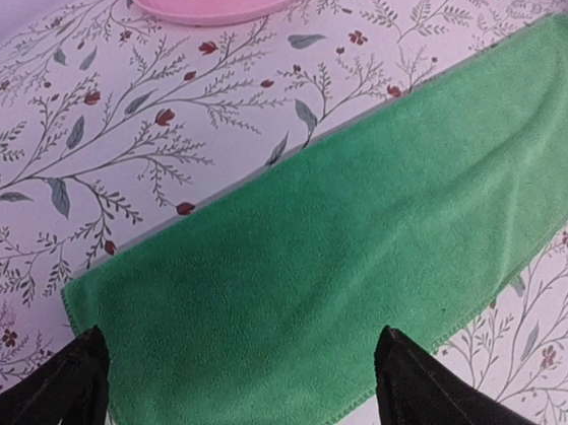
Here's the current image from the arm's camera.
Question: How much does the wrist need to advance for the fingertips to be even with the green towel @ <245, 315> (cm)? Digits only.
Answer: 7.0

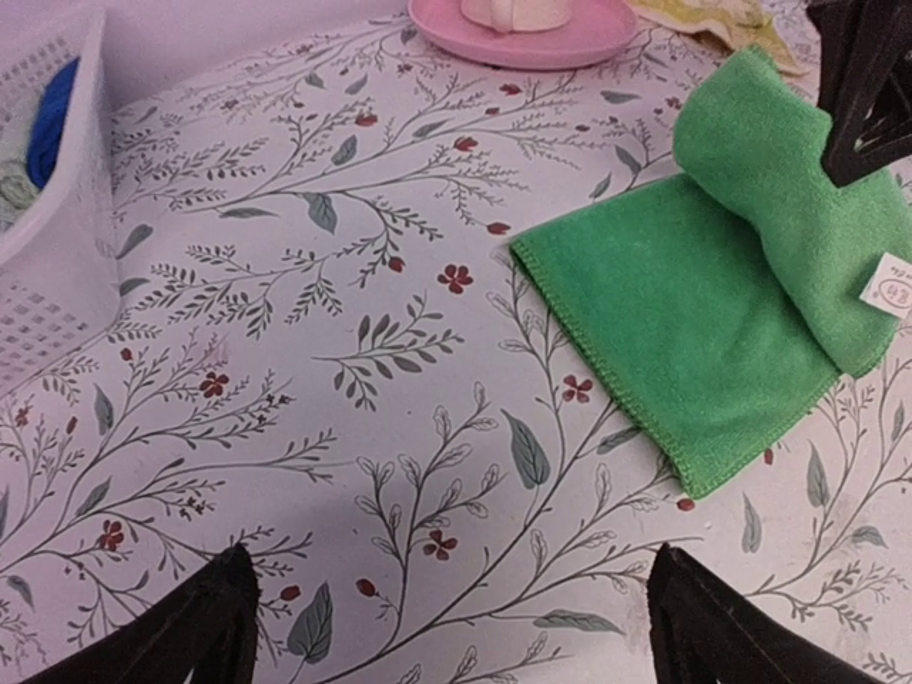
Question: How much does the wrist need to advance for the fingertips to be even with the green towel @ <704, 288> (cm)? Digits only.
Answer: 14.8

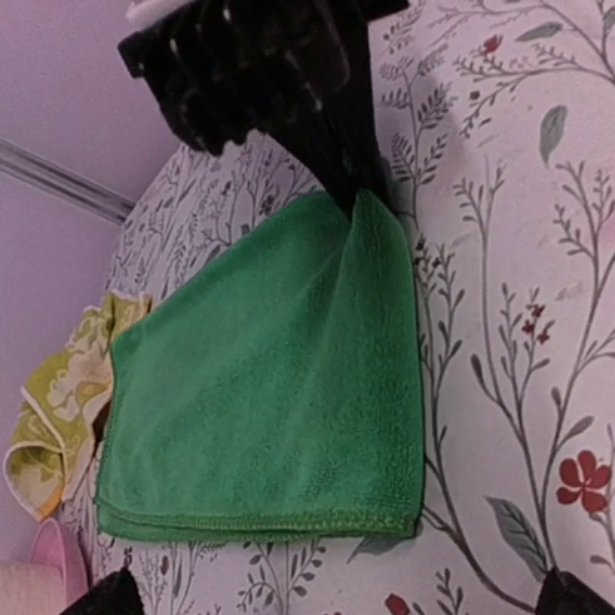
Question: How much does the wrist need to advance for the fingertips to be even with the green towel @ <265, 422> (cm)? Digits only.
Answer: 10.8

